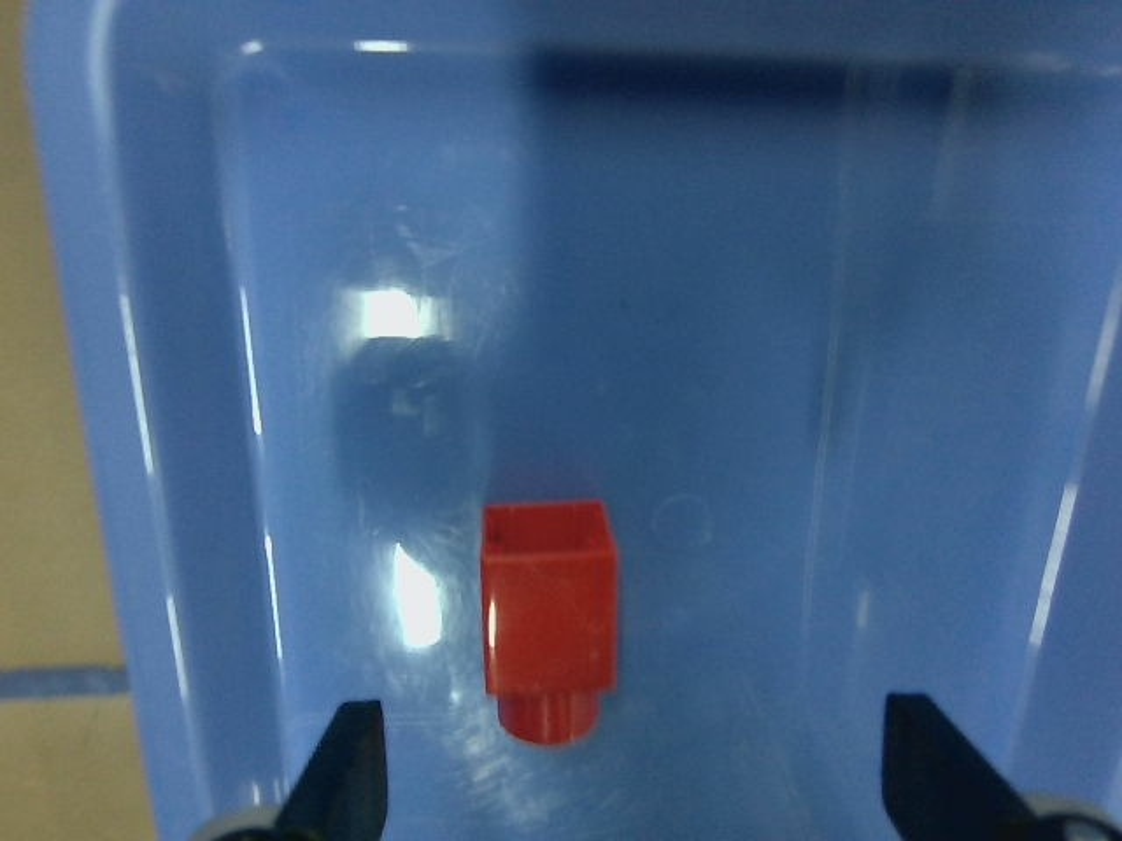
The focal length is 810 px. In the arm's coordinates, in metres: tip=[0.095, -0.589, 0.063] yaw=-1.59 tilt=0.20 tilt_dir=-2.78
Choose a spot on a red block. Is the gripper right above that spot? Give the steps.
Red block: pixel (547, 565)
Spot straight below the gripper: (607, 626)
Offset right in the picture ≈ -0.014 m
Offset up in the picture ≈ 0.017 m
Picture right, in the arm's axes = (cos(yaw), sin(yaw)) = (cos(-1.59), sin(-1.59)) = (-0.019, -1.000)
Picture up, in the arm's axes = (-sin(yaw), cos(yaw)) = (1.000, -0.019)
Move = offset right * picture right + offset up * picture up = -0.014 * (-0.019, -1.000) + 0.017 * (1.000, -0.019) = (0.017, 0.014) m
Target = tip + move = (0.095, -0.589) + (0.017, 0.014) = (0.112, -0.575) m
Length of the move = sqrt(0.017^2 + 0.014^2) = 0.022 m
Lined up (within 0.02 m)? 0.022 >= 0.02, so no
